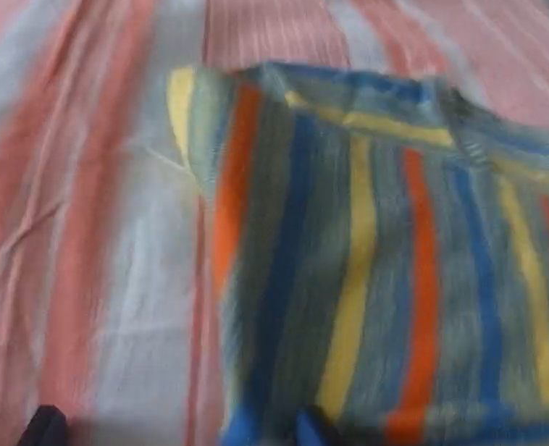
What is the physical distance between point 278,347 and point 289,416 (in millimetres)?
18

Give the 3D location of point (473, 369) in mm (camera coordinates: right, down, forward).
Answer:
(61, 40, 117)

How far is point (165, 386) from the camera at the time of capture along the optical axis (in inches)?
3.88

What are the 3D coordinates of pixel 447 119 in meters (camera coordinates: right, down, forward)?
(0.090, -0.054, 0.210)

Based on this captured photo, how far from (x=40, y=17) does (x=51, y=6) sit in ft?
0.05

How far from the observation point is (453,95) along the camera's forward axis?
0.760 feet

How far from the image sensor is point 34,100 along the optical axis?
0.15m

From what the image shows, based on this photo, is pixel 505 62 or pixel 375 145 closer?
pixel 375 145

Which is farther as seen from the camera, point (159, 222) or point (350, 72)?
point (350, 72)

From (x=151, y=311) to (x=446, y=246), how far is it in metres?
0.10

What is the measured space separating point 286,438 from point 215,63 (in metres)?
0.16

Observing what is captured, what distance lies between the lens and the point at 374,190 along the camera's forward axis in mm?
155

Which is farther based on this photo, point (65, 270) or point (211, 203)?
point (211, 203)

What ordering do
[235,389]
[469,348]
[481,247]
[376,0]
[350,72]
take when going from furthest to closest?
1. [376,0]
2. [350,72]
3. [481,247]
4. [469,348]
5. [235,389]

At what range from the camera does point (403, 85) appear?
0.22 meters

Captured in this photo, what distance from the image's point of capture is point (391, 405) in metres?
0.11

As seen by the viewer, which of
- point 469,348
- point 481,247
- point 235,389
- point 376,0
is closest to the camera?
point 235,389

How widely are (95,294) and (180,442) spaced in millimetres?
46

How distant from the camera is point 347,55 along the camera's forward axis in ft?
0.74

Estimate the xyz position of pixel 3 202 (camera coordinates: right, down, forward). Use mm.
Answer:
(-83, -9, 118)

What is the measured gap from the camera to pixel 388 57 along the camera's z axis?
0.789 feet

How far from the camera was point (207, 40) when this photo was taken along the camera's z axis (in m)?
0.20

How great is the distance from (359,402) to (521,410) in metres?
0.06
